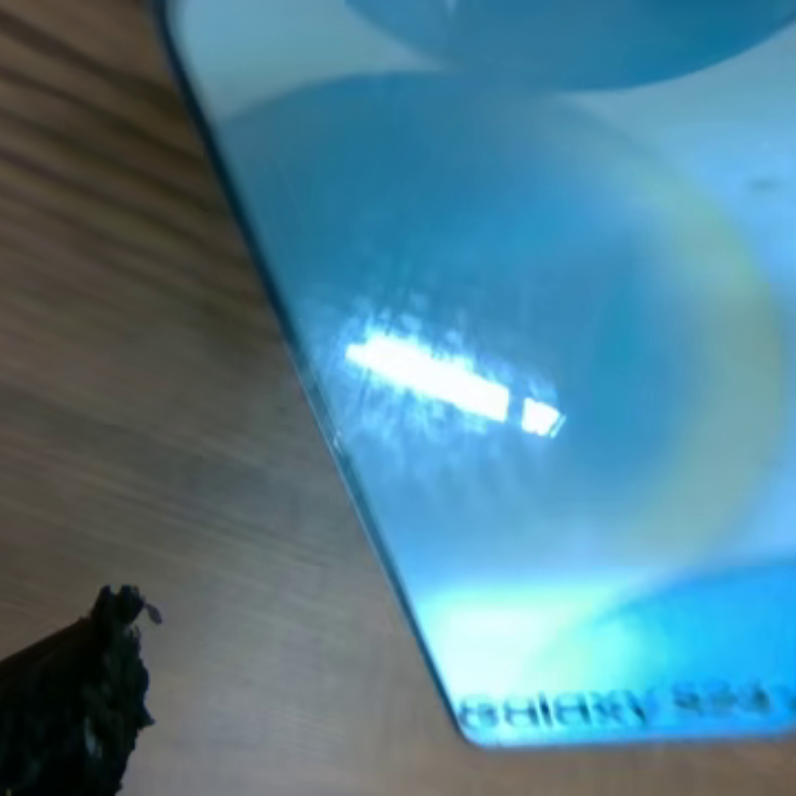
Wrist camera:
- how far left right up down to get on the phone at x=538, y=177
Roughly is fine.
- Right 0.01 metres, up 0.06 metres.
